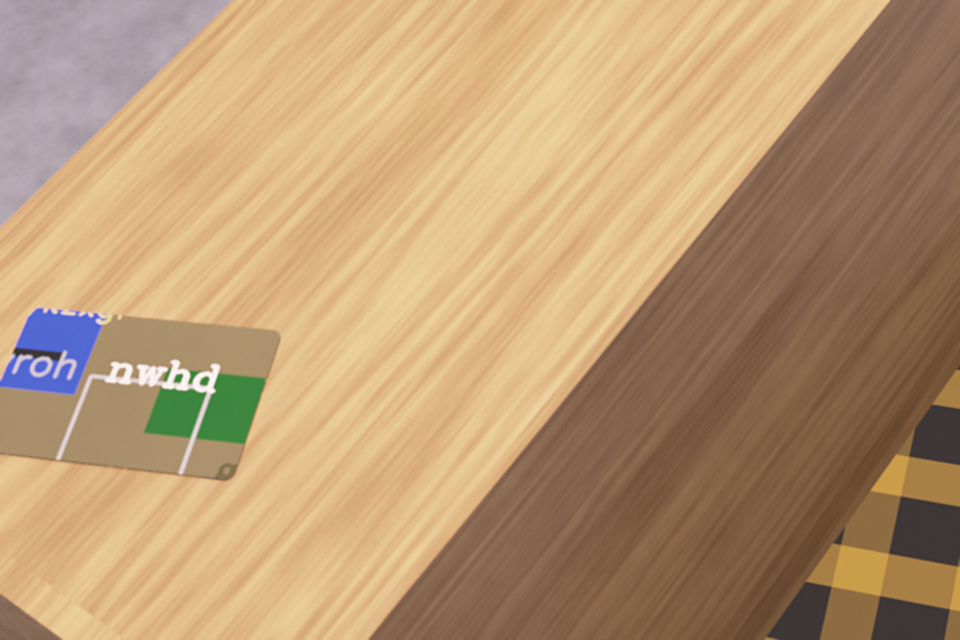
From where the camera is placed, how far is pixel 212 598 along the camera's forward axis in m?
0.539

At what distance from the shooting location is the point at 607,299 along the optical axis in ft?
1.893

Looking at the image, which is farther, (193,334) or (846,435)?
(846,435)

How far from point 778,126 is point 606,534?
0.476 feet

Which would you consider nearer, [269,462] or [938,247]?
[269,462]

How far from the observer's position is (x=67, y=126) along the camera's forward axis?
2.087 meters

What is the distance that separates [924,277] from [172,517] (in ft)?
1.212

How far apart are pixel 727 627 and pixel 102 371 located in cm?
31.1

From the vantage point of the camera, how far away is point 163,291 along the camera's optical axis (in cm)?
60.8

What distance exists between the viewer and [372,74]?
2.126 feet

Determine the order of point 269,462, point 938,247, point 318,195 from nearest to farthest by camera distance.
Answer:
point 269,462 < point 318,195 < point 938,247

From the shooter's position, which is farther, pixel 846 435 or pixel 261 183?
pixel 846 435

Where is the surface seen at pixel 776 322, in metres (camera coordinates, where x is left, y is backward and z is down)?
(-0.105, -0.674, 0.001)

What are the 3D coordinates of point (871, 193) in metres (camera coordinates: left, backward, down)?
(-0.143, -0.696, -0.046)

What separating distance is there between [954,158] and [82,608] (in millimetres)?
397

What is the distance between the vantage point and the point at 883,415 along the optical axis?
83.2 cm

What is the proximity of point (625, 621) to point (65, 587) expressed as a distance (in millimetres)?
219

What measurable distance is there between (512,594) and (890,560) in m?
0.309

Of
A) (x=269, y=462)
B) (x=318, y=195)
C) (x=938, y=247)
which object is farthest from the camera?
(x=938, y=247)

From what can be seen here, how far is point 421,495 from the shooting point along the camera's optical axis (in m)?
0.548

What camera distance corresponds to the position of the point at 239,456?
22.23 inches

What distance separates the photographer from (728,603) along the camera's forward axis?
0.770m

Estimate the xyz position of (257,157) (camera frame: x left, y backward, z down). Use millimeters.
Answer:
(74, -634, -54)
